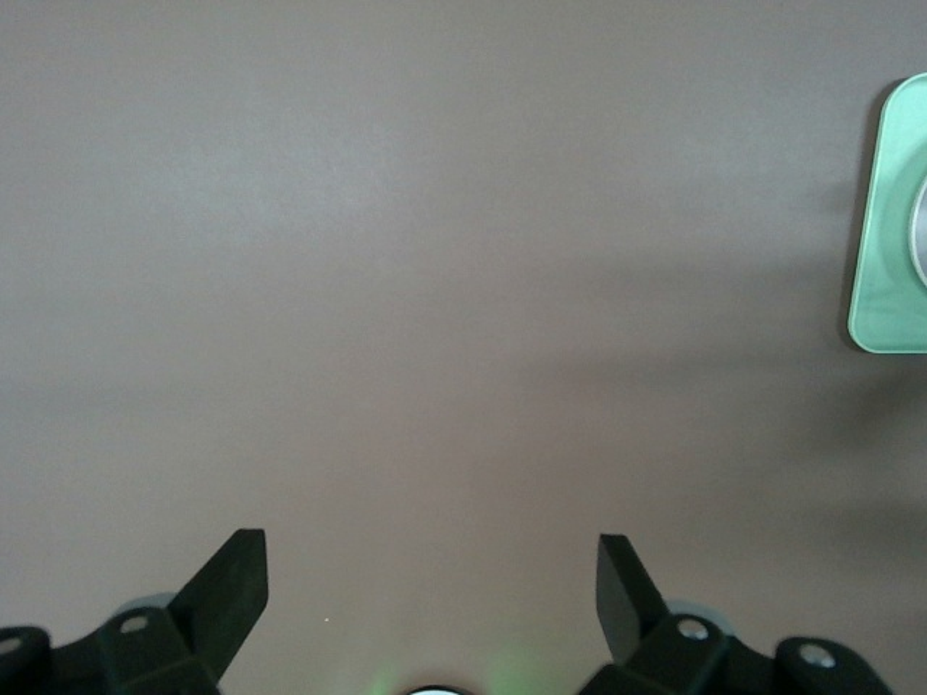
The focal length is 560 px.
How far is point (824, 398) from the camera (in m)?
0.597
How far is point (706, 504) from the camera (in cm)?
62.7
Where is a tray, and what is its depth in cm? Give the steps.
Pixel: (884, 230)
Edge pixels: (886, 100), (886, 354)
Span in the image = 354 - 100 = 254 px
True span ≈ 24.7 cm
Depth = focal length * true span / span in the image = 560 * 24.7 / 254 = 54.5 cm
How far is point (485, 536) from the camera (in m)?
0.642
